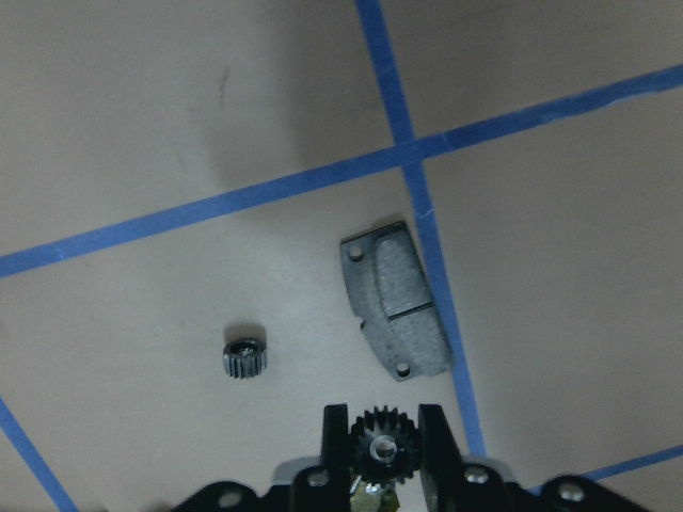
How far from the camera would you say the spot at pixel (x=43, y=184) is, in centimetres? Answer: It's about 22.0 cm away.
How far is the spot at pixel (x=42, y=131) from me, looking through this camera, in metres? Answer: 0.212 m or so.
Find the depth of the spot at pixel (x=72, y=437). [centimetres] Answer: About 27.1 cm.
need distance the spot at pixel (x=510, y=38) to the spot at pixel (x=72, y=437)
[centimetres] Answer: It comes to 30.1 cm.
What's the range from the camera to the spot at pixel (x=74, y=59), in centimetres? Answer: 20.3 cm or so.
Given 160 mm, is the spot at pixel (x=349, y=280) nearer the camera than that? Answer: no
